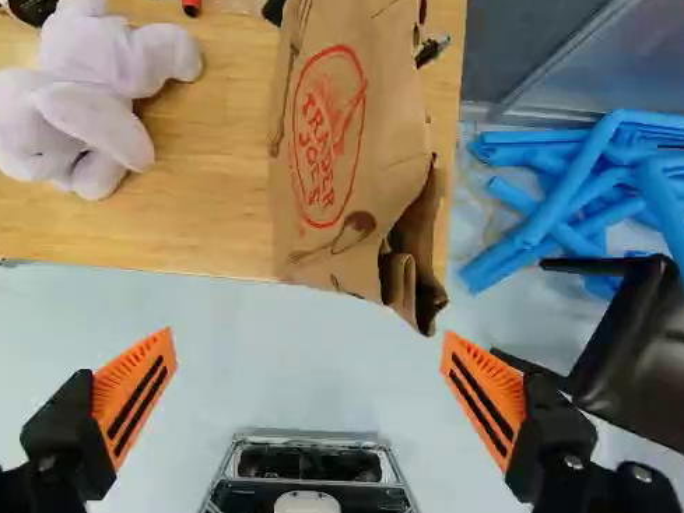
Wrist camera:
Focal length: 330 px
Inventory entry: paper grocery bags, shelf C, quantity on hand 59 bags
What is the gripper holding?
The gripper isn't holding anything.

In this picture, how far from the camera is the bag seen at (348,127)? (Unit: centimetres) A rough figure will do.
32

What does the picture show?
A gripper with two orange fingers is over a pale surface, near a wooden surface with a brown Trader Joe's paper bag and a pale plush toy, with a pile of blue tubes to the right.

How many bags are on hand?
There are 59 bags on hand.

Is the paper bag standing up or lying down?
The paper bag is lying down.

